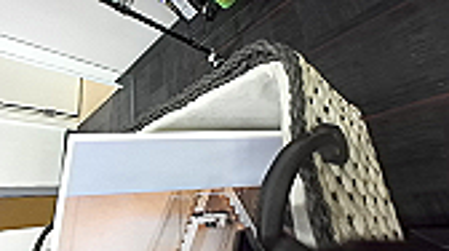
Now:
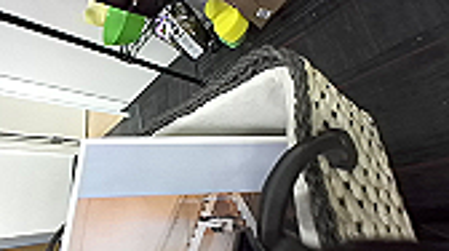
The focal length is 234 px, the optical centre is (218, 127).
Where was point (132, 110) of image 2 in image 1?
[126, 81]
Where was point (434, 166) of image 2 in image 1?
[400, 112]
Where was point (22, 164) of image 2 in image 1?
[14, 133]
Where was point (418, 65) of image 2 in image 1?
[393, 22]
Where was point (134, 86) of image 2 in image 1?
[130, 55]
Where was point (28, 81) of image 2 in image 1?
[22, 41]
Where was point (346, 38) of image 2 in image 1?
[331, 1]
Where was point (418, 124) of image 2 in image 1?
[389, 75]
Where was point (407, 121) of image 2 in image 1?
[380, 73]
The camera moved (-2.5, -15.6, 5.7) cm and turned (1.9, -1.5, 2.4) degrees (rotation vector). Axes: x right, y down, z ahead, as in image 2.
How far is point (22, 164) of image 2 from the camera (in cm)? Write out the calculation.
Same point in image 1: (14, 133)
Lens distortion: small
Corrected for the turn = (14, 133) rotated by (-1.9, 1.5, -2.4) degrees = (25, 149)
Shift in y = 149 - 164 = -15 px
Pixels from centre = 149 - 127 = 22 px
Depth = (focal length * move down - pixels from centre * move ahead) / shift = (234 * (-15.6) - 22 * 5.7) / (-15) = (-3650.4 - 125.4) / (-15) = -3775.8 / (-15) = 251.7 cm
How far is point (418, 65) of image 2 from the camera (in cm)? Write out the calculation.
Same point in image 1: (393, 22)
Lens distortion: small
Corrected for the turn = (393, 22) rotated by (-1.9, 1.5, -2.4) degrees = (396, 22)
Shift in y = 22 - 65 = -43 px
Pixels from centre = 22 - 127 = -105 px
Depth = (focal length * move down - pixels from centre * move ahead) / shift = (234 * (-15.6) - (-105) * 5.7) / (-43) = (-3650.4 - (-598.5)) / (-43) = -3051.9 / (-43) = 71.0 cm
